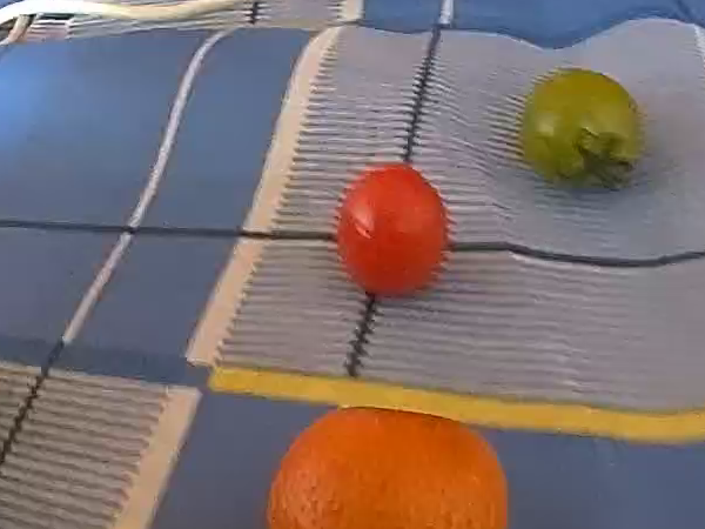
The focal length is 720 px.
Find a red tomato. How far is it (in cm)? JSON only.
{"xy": [391, 229], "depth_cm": 15.4}
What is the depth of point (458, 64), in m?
0.214
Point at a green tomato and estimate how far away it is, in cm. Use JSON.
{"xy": [579, 125], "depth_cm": 16.8}
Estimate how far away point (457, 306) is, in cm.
16.4
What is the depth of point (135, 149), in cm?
20.8
